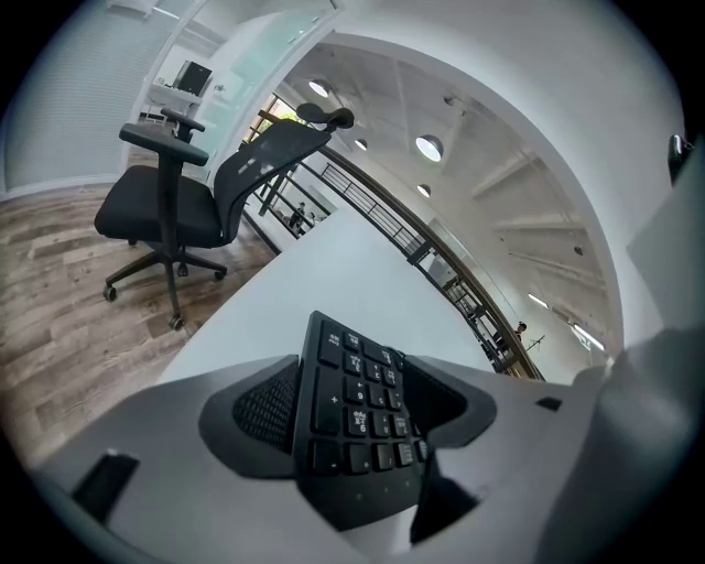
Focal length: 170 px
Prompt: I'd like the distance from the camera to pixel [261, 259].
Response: Around 1.162 m.

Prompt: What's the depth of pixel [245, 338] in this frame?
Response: Estimated at 0.090 m.

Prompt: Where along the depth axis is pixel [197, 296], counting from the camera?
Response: Close to 0.654 m.

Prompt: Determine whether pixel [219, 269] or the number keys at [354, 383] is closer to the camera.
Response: The number keys at [354, 383] is the nearer one.

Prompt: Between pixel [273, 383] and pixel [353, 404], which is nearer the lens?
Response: Pixel [273, 383] sits closer.

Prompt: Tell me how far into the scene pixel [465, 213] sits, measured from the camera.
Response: Its depth is about 4.562 m.

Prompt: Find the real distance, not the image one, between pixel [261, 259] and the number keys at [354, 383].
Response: That's roughly 1.286 m.

